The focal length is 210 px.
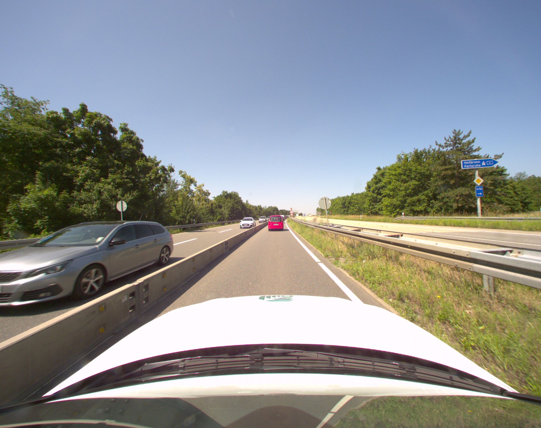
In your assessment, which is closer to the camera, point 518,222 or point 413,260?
point 413,260

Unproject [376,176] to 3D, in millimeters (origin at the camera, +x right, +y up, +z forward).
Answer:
(22521, 7749, 44567)

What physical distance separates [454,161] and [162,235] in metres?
37.1

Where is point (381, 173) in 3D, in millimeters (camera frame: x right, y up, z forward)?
(24019, 8618, 45485)

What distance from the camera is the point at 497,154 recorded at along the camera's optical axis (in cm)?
2633

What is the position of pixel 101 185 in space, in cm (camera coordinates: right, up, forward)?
(-1347, 225, 1698)

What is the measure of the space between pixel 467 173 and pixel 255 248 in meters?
31.2

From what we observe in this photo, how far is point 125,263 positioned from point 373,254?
695 cm

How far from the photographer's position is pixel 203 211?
144 ft

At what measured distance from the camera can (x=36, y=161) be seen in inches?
736

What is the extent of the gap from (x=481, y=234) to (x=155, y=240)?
14453 mm

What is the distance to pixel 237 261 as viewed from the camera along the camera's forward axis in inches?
286

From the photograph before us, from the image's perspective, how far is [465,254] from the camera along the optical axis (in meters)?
3.04

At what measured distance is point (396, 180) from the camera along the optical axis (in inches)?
1320

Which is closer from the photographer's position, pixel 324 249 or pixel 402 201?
pixel 324 249

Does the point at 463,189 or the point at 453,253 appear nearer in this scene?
the point at 453,253

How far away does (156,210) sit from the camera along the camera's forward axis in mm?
25755

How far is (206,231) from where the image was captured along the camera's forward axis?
77.1 ft

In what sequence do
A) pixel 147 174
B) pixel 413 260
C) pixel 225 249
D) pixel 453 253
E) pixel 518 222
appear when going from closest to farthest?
pixel 453 253 < pixel 413 260 < pixel 225 249 < pixel 518 222 < pixel 147 174

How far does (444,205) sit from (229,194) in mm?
47238

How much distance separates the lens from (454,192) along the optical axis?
2657cm

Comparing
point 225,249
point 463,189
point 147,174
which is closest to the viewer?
point 225,249

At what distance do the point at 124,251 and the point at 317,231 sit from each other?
11.5 metres
